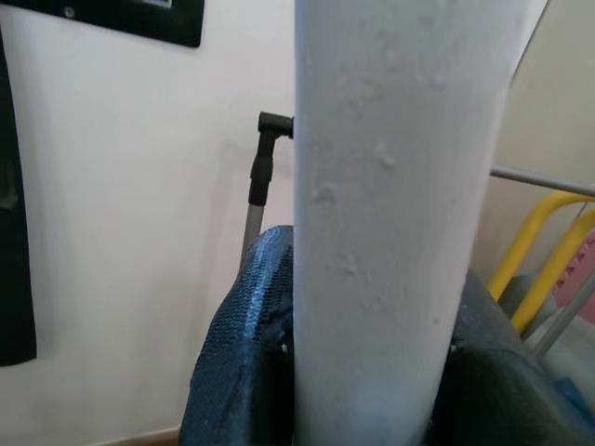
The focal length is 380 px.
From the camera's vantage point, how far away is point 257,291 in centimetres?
6.4

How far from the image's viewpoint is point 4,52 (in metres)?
0.35

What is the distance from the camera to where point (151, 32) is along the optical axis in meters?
0.39

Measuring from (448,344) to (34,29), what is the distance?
449mm

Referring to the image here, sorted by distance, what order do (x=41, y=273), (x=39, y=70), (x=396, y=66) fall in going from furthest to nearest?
1. (x=41, y=273)
2. (x=39, y=70)
3. (x=396, y=66)

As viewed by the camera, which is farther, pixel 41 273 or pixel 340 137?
pixel 41 273

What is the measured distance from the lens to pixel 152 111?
429 mm

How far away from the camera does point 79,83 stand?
0.39m

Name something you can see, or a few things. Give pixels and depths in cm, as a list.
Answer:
- white broom handle (394,213): 5.4 cm

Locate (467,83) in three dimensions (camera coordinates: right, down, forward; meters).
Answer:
(0.023, -0.018, 0.050)

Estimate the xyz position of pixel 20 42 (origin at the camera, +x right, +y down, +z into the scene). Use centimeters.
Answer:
(-26.4, -16.8, 35.6)

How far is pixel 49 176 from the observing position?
41.7cm

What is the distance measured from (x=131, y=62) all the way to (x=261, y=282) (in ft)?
1.37

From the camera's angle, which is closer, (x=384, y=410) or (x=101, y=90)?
(x=384, y=410)

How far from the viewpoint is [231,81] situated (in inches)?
17.54

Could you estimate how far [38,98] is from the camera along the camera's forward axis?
381 millimetres

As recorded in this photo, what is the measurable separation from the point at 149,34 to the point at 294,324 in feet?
1.39

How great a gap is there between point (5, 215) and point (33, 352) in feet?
0.68
